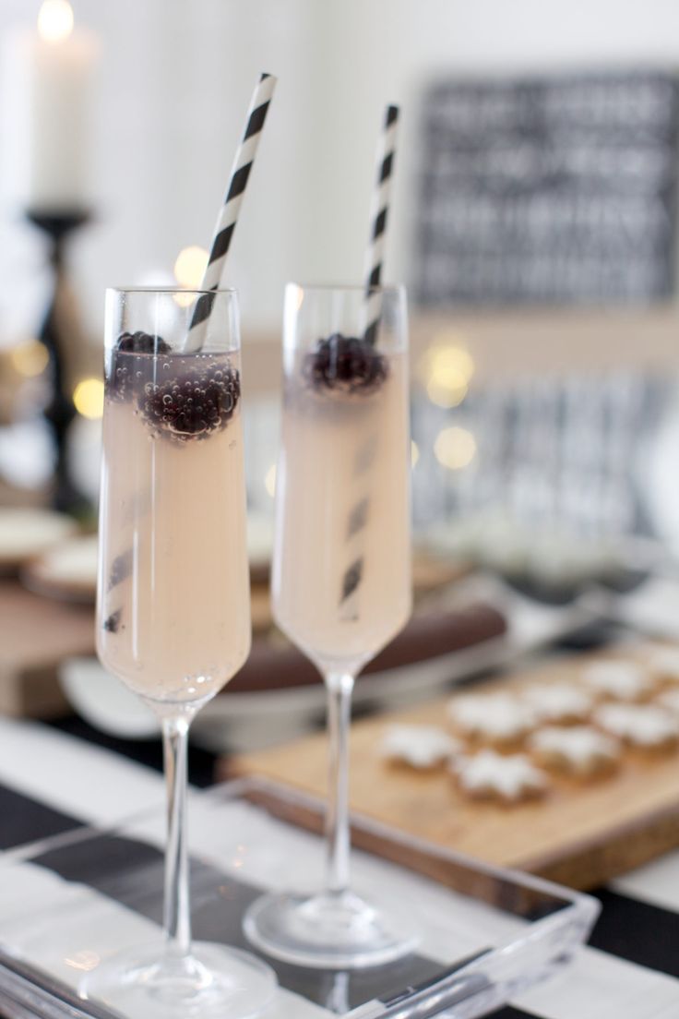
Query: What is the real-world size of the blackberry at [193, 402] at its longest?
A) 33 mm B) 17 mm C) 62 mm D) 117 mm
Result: A
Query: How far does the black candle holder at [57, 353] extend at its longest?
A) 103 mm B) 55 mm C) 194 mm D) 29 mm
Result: C
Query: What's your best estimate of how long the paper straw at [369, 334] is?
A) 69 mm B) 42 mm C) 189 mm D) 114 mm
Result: C
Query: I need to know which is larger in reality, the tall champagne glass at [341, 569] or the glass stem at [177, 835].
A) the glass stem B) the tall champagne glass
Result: B
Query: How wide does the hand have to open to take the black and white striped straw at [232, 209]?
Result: 6 mm.
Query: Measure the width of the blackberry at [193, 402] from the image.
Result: 22 mm.
